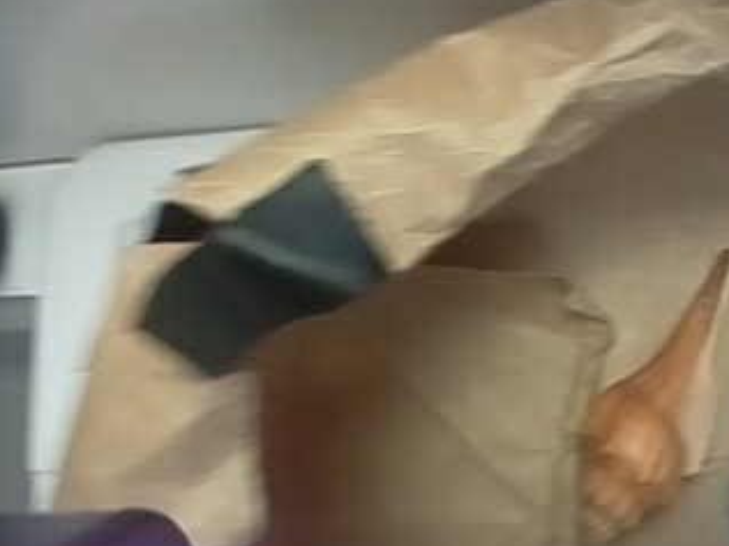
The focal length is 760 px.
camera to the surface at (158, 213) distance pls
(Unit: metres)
approximately 0.129 m
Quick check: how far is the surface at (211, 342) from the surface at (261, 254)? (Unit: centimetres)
approximately 1.6 cm
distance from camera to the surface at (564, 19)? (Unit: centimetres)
approximately 12.5 cm
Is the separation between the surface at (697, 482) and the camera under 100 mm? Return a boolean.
false
